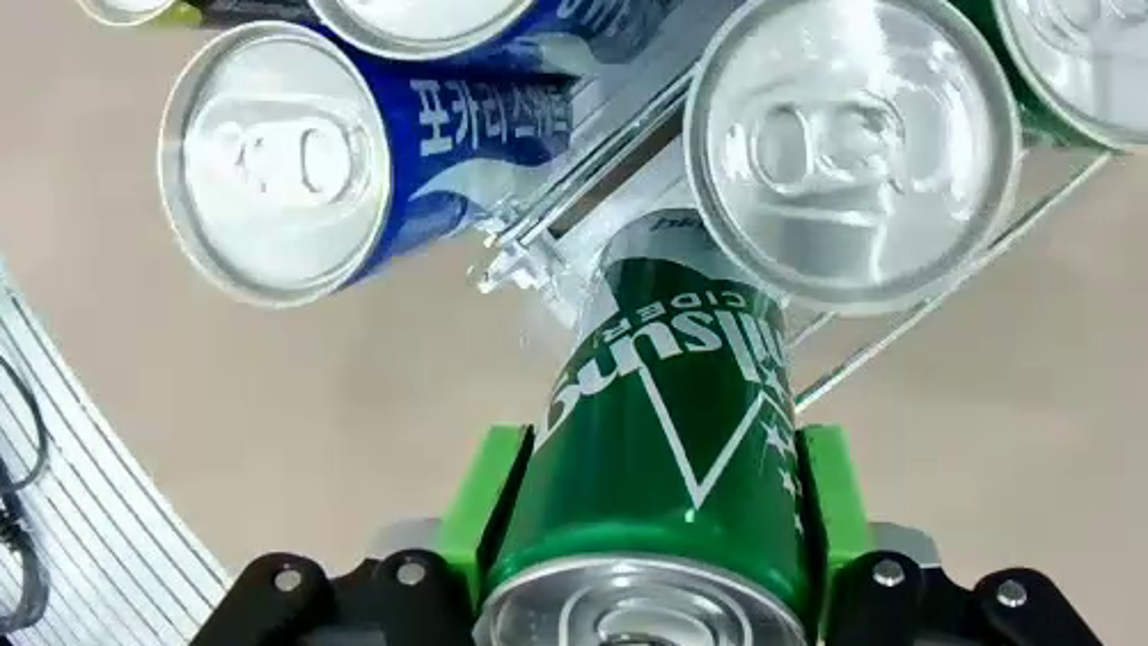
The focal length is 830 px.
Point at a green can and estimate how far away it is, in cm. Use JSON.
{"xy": [645, 610], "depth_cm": 9.3}
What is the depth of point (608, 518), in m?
0.096
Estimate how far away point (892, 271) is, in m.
0.125
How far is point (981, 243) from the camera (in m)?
0.124
